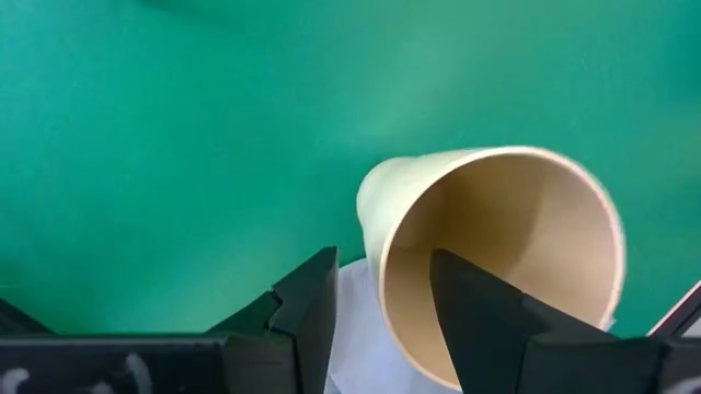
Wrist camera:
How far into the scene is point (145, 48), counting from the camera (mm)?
The depth is 207 mm.
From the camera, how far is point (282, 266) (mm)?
244 mm, roughly.
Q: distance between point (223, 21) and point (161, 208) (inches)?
Somewhere around 4.8 in.
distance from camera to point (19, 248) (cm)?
21.8 cm.
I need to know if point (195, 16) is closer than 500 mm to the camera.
Yes
